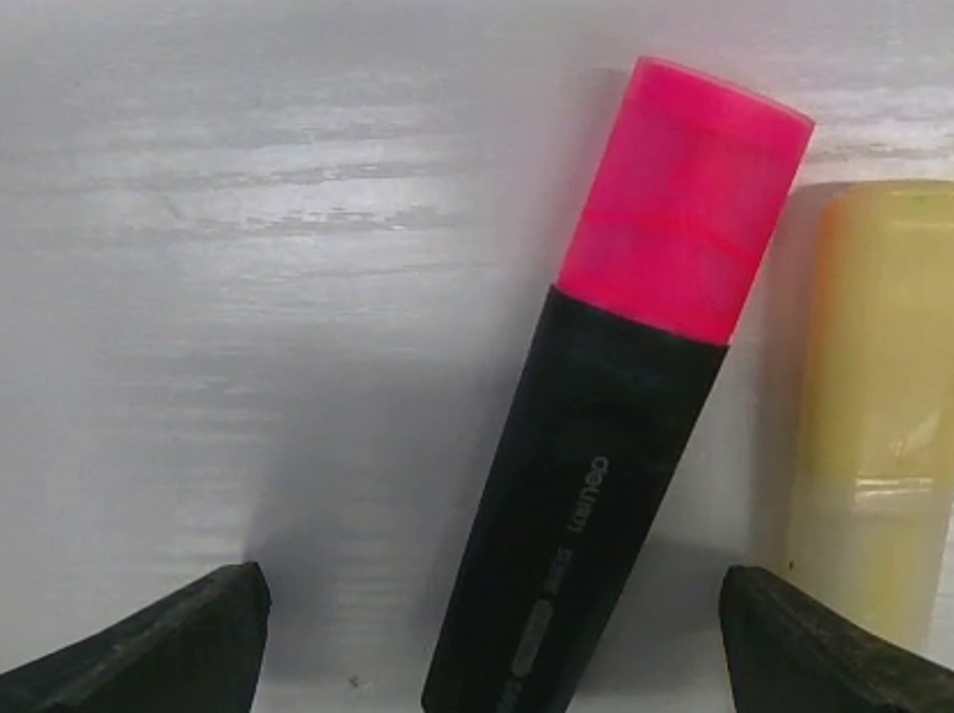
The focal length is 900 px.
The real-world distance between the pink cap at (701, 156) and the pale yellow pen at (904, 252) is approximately 30 mm.
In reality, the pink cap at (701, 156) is 25 mm wide.
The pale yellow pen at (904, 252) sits 117 mm from the camera.
